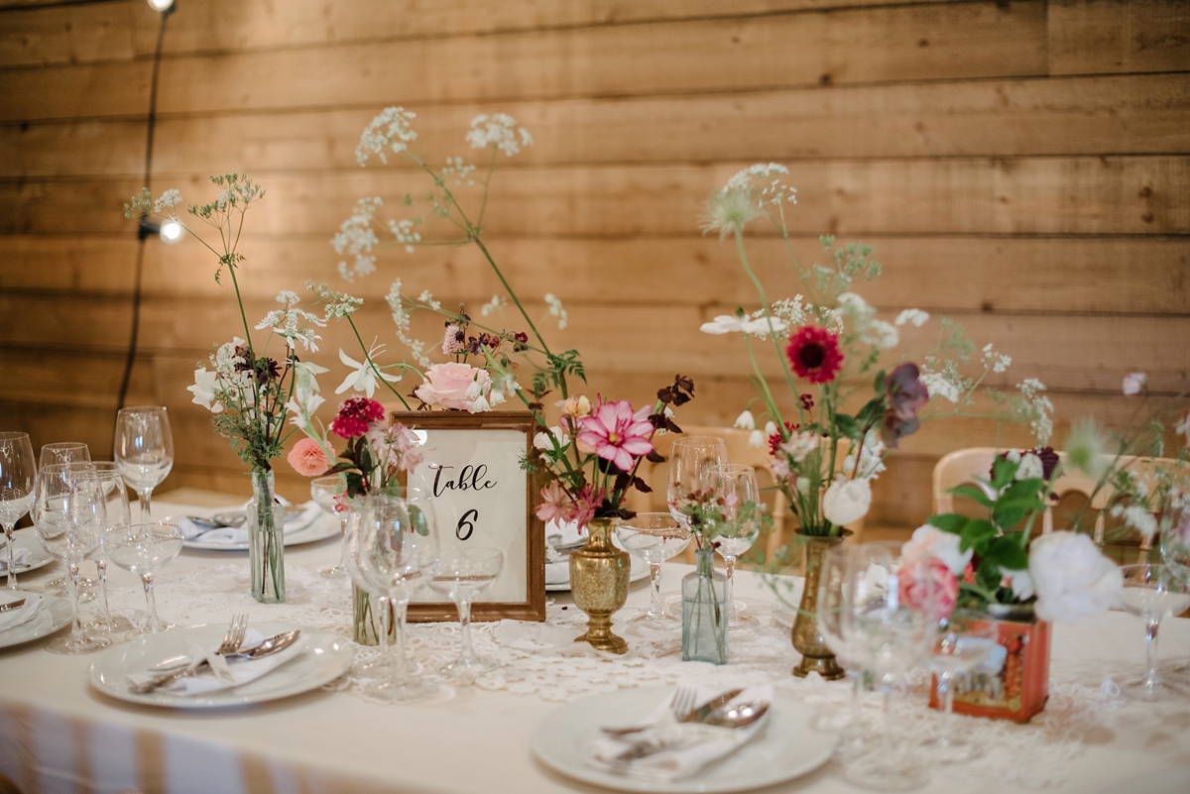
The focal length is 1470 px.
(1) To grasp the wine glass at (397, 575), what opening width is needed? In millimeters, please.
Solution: 69mm wide.
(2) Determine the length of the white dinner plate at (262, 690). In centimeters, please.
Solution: 26.9cm, roughly.
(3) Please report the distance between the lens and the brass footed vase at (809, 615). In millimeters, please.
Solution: It's about 1480mm away.
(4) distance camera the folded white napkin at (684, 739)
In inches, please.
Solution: That's 51.8in.
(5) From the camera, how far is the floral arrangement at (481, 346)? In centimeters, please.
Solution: Roughly 165.9cm from the viewpoint.
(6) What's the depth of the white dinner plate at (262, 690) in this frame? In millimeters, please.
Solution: That's 1446mm.
